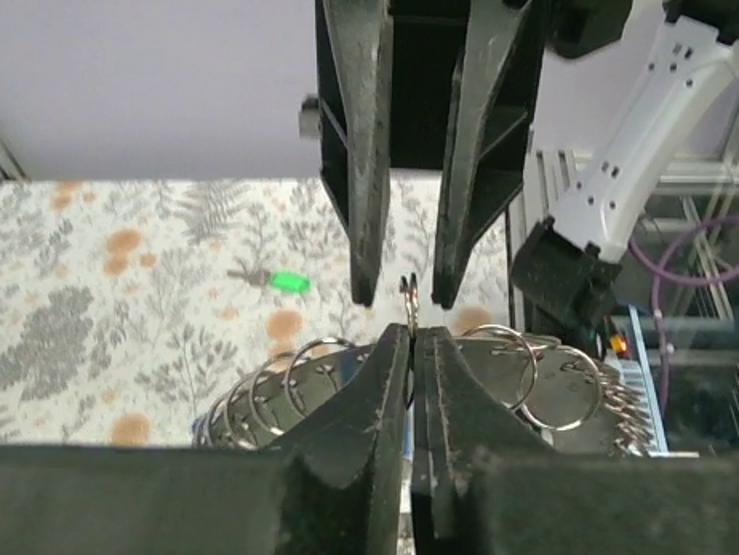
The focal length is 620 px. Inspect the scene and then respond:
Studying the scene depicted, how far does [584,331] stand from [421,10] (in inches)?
17.48

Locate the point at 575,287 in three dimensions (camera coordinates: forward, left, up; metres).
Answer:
(0.504, -0.171, -0.008)

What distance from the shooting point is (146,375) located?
2.171 ft

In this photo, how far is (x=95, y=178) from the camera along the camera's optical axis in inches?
37.92

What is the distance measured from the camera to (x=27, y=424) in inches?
25.17

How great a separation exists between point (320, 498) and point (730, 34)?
51.0 cm

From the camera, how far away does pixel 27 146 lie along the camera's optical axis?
0.93m

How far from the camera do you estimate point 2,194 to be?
0.91 metres

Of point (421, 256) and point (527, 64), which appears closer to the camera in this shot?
point (527, 64)

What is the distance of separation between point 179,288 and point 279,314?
131 millimetres

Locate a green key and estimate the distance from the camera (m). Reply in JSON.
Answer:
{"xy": [290, 280], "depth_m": 0.727}

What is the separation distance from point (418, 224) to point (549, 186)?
182 mm

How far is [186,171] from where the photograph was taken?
3.065 feet

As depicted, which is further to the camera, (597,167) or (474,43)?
(597,167)

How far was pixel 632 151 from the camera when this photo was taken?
1.583ft

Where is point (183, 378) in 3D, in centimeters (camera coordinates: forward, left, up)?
(65.4, 18.8, -10.2)

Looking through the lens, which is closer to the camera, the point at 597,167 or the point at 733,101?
the point at 597,167

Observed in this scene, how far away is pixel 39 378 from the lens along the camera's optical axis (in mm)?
676
